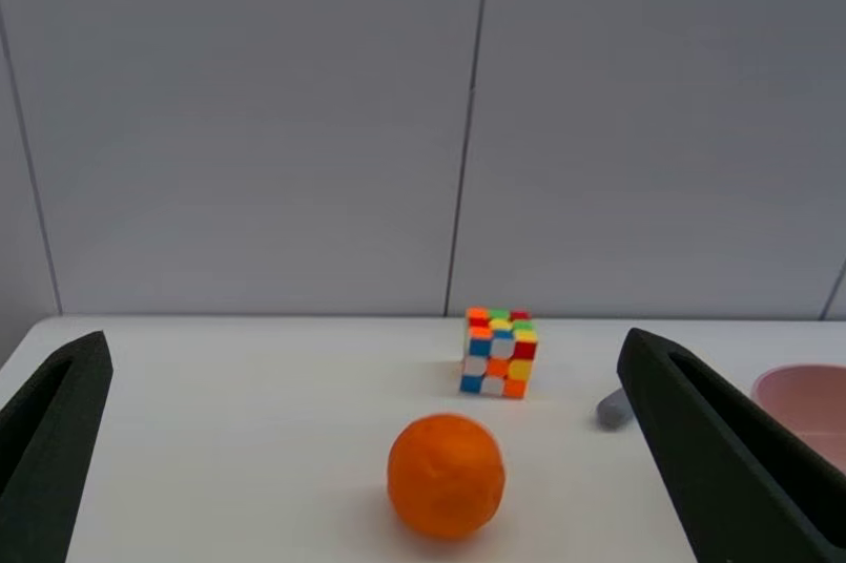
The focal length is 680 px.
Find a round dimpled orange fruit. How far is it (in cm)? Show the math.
Pixel: (446, 466)
Edge pixels: (446, 414), (446, 539)
Size in pixels = 539 − 414 = 125 px
Real size ≈ 7.7 cm
Distance from the camera = focal length × real size ÷ size in pixels = 680 × 7.7 ÷ 125 = 41.9 cm
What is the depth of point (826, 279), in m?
0.689
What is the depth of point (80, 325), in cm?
69.3
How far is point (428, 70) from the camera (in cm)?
57.6
